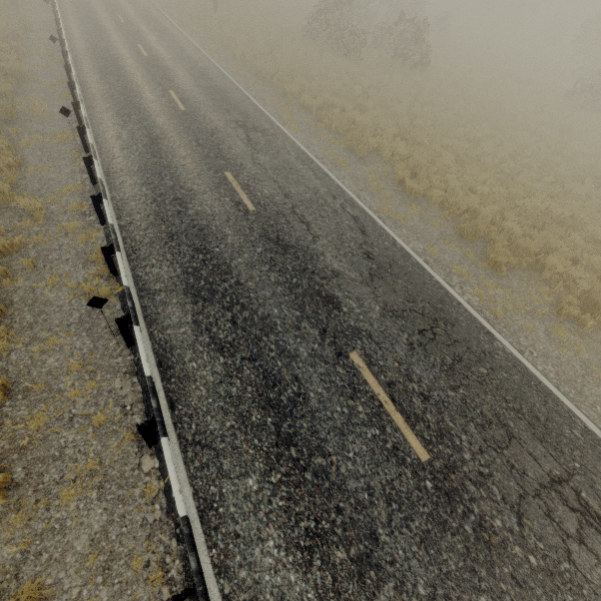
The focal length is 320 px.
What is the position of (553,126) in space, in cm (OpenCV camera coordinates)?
(1512, -1043, 1924)

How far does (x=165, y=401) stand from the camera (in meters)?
5.49

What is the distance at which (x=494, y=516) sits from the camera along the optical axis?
16.5 feet

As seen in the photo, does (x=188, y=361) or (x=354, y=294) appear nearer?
(x=188, y=361)

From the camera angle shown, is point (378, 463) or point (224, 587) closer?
point (224, 587)

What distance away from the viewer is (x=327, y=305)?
23.9 feet

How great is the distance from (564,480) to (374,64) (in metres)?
26.0

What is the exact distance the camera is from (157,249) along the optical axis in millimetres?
7760

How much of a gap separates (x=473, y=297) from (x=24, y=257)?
1113 centimetres

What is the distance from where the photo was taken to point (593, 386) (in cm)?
728

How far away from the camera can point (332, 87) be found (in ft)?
59.4

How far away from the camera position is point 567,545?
4.93 m

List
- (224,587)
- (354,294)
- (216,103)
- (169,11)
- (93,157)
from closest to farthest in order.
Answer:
1. (224,587)
2. (354,294)
3. (93,157)
4. (216,103)
5. (169,11)

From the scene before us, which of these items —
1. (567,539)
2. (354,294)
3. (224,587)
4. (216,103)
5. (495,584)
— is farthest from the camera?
(216,103)

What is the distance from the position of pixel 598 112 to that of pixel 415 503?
1189 inches

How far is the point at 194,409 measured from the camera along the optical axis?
5.45 m

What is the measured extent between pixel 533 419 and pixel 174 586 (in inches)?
260

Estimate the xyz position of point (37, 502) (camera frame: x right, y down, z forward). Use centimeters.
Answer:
(-373, 286, 449)

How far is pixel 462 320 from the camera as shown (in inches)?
304

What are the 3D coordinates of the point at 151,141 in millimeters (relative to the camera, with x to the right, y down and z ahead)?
(-5265, -5613, 11059)

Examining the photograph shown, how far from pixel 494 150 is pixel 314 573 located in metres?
18.4

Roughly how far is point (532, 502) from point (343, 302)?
15.5 feet

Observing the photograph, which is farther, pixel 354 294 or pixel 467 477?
pixel 354 294
